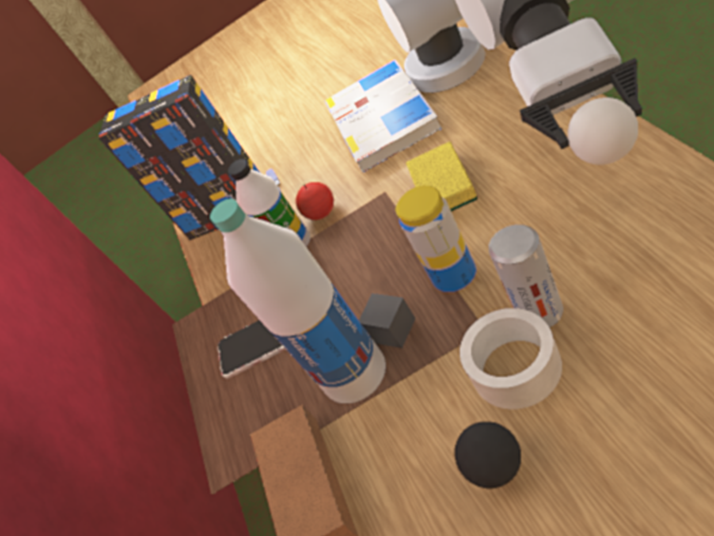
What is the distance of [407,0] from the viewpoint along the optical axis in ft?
3.53

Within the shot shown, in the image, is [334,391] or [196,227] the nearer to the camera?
[334,391]

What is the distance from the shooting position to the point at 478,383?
0.74m

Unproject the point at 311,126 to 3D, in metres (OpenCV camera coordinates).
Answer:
(-0.084, -0.259, 1.272)

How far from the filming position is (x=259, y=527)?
166.6 cm

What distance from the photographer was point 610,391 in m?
0.73

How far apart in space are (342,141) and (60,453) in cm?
70.5

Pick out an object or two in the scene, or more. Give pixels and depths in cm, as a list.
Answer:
- sponge (443, 175): 99.7 cm
- box (177, 152): 106.7 cm
- bottle (299, 304): 71.5 cm

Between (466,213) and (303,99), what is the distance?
1.687ft

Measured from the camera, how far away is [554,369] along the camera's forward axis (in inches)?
29.28

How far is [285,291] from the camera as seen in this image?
27.45 inches

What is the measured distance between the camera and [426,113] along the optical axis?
1111mm

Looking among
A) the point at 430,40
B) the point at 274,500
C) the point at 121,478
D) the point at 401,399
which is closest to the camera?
the point at 274,500

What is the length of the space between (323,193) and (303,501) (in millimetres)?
485

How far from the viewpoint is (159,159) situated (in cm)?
107.4

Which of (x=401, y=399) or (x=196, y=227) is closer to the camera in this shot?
(x=401, y=399)

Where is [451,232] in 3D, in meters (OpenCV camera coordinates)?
(0.111, -0.042, 0.824)

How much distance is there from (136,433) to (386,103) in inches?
33.18
